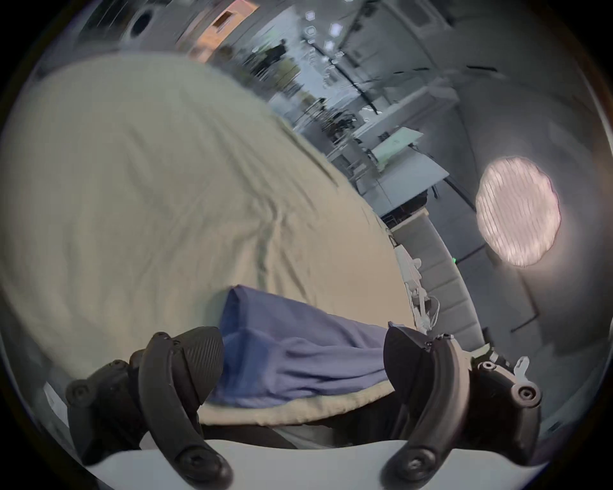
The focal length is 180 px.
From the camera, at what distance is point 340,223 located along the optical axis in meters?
0.565

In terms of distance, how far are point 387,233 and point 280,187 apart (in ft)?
3.724

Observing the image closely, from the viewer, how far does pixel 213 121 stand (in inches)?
12.44

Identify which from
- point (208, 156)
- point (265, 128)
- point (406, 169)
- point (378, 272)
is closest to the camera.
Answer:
point (208, 156)

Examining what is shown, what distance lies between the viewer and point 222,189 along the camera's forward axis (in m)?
0.246

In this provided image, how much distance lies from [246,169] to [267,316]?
273 mm

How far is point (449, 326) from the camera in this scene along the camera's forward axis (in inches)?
31.45

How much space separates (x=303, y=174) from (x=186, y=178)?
1.303 ft

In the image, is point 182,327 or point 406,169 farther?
point 406,169

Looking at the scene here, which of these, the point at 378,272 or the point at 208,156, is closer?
the point at 208,156

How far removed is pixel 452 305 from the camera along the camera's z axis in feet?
2.778

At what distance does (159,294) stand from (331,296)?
0.273 metres

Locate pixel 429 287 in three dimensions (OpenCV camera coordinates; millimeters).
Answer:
(823, 282, 1014)

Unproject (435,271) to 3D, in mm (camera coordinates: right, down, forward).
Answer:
(885, 176, 1030)

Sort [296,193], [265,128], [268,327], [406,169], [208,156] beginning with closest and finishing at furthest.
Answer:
[268,327]
[208,156]
[296,193]
[265,128]
[406,169]

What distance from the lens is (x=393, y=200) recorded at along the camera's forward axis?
9.907 ft

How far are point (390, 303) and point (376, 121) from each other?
6307 mm

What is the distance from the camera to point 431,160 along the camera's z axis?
2.764 metres

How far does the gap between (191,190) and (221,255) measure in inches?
3.86

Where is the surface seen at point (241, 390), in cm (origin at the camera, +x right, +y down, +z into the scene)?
(-5.7, 12.8, 12.0)

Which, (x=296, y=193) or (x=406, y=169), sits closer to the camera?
(x=296, y=193)

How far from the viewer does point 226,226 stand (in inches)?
8.67

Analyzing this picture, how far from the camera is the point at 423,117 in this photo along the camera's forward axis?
170.99 inches
